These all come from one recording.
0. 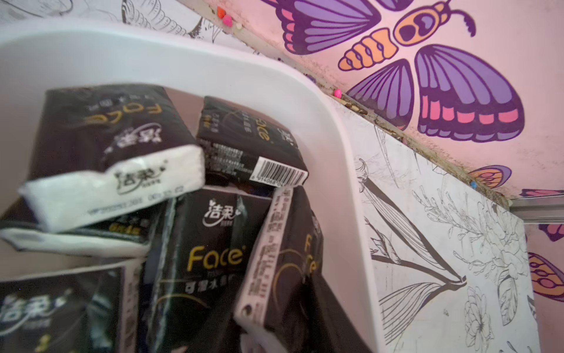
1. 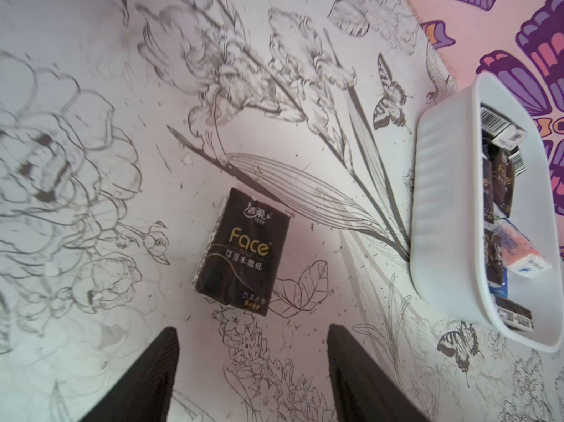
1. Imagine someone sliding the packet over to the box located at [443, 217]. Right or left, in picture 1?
right
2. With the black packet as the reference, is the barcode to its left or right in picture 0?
right
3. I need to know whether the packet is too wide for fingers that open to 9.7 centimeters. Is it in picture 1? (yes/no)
no
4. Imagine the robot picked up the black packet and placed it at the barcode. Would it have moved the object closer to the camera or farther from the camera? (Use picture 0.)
farther
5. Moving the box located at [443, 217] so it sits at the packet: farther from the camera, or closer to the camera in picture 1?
closer
